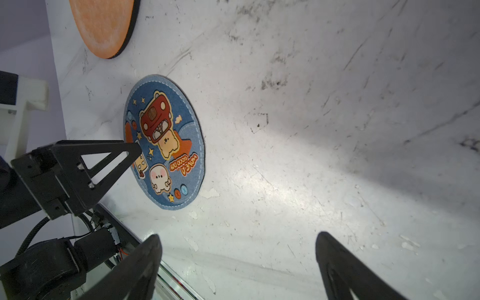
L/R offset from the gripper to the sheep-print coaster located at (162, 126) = left 4.2 inches
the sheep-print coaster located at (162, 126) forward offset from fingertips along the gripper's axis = 6.3 inches
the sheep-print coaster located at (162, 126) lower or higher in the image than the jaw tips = higher
